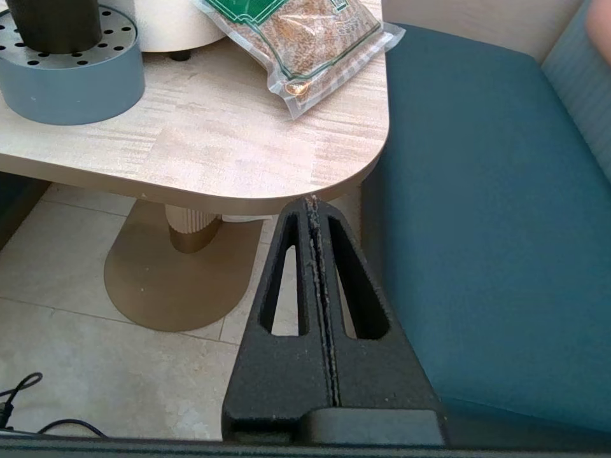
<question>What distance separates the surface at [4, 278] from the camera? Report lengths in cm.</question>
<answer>92 cm from the camera.</answer>
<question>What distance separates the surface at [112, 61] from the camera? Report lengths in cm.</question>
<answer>31 cm from the camera.</answer>
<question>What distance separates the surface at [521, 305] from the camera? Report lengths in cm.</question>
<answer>67 cm from the camera.</answer>
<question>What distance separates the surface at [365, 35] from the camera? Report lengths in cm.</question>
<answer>43 cm from the camera.</answer>
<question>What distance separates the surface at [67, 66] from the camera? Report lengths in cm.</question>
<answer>29 cm from the camera.</answer>
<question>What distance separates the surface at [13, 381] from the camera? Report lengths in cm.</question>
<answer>80 cm from the camera.</answer>
